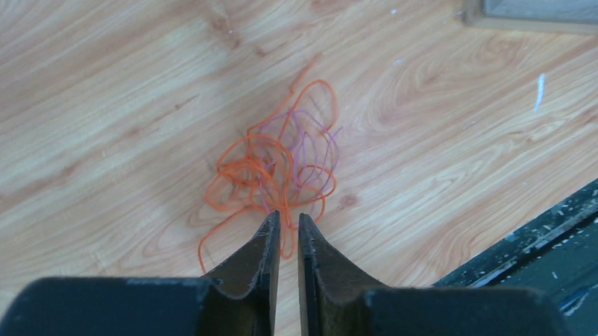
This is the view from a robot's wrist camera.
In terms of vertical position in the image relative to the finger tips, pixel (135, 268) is further down.
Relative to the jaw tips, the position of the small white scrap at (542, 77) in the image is higher.
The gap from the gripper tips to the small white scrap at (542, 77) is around 30 centimetres.
